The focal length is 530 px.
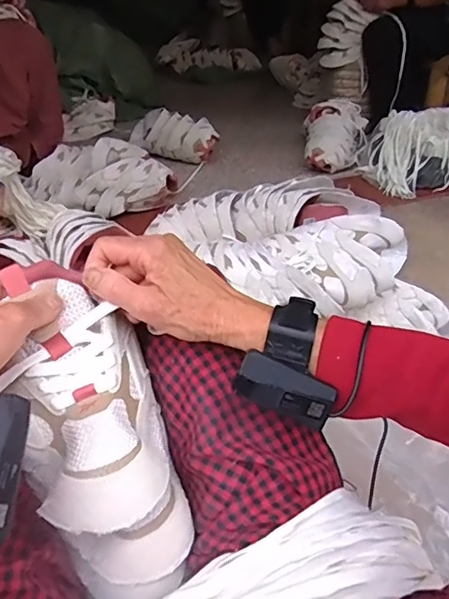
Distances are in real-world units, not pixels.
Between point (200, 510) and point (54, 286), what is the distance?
205 mm

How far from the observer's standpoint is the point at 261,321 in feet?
1.327

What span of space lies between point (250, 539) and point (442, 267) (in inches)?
41.96

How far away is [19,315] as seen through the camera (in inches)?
14.33

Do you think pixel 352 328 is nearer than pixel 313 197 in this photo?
Yes

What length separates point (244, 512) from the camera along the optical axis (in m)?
0.402

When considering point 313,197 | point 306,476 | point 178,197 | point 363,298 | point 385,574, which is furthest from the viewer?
point 178,197

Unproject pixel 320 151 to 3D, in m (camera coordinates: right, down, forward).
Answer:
(0.298, -0.457, 1.585)

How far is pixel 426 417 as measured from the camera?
0.377m

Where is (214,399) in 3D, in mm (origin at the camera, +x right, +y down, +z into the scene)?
(-7, 76, 427)

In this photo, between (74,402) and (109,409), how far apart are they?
0.024m

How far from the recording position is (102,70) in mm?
2109

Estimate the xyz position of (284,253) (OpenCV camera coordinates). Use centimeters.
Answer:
(10.5, -8.2, 91.9)

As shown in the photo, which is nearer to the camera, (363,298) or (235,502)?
(235,502)

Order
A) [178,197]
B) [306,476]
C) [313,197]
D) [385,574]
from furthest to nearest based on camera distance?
1. [178,197]
2. [313,197]
3. [306,476]
4. [385,574]

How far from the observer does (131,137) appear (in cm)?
186.7

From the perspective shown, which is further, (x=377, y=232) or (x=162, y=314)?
(x=377, y=232)

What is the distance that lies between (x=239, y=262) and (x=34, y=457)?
0.566 m

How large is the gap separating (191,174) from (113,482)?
140.2 centimetres

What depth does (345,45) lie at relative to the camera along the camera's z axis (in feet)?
5.697

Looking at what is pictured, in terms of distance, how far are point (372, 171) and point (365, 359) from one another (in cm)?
136.7

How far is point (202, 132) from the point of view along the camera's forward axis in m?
1.684

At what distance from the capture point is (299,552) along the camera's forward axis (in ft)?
1.216
